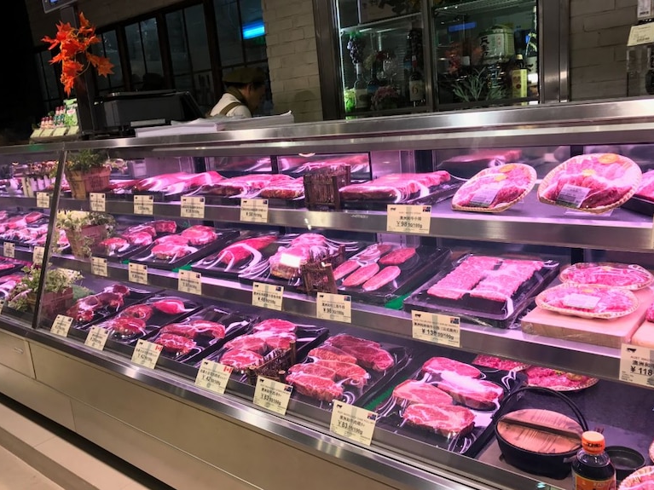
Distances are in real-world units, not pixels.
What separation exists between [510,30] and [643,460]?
3291 millimetres

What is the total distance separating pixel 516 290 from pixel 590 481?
664mm

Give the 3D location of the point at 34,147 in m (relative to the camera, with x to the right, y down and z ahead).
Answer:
(-1.75, -0.59, 3.37)

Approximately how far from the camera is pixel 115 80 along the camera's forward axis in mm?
8045

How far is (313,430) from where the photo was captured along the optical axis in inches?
80.7

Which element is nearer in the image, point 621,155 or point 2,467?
point 621,155

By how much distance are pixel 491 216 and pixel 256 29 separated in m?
5.22

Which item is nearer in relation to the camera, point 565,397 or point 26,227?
point 565,397

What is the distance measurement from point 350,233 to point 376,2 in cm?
269

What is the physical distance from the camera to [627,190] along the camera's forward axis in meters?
1.65

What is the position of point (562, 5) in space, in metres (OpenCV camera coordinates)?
(1.52, -1.55, 3.65)

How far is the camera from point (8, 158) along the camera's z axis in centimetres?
387

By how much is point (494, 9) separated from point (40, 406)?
4121 millimetres

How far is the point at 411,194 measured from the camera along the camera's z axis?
2.12 meters

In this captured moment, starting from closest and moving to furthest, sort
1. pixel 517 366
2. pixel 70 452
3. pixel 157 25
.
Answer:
pixel 517 366 → pixel 70 452 → pixel 157 25

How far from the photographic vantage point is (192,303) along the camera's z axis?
3.18 m

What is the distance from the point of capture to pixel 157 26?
279 inches

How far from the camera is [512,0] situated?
13.2ft

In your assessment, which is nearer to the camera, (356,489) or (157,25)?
(356,489)

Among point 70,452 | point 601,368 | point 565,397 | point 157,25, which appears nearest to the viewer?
point 601,368

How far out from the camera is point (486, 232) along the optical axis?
1758 mm

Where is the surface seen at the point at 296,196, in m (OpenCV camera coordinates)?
(-0.13, -0.21, 2.40)

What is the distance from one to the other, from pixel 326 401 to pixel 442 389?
1.43ft
